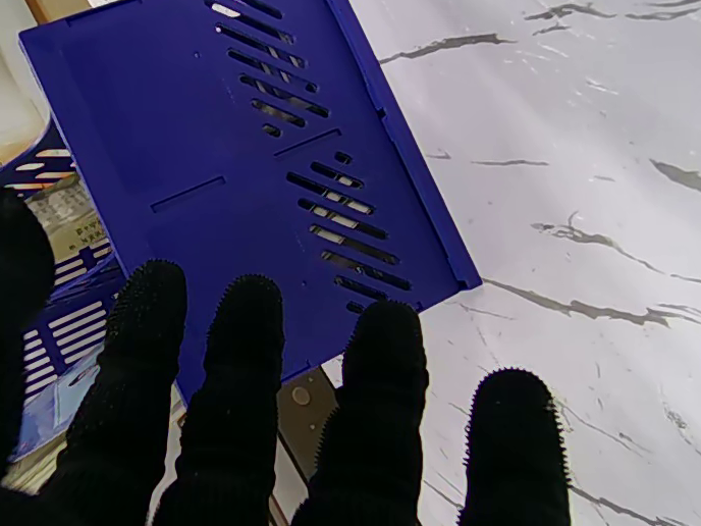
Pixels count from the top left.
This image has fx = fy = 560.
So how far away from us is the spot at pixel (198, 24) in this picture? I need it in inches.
That's 8.3 in.

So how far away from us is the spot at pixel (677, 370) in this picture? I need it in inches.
That's 7.4 in.

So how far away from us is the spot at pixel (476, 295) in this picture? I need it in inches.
That's 9.7 in.

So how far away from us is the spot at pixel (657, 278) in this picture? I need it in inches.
That's 7.1 in.

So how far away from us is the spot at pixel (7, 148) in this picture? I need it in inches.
That's 26.2 in.

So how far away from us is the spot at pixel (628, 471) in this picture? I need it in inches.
That's 8.7 in.

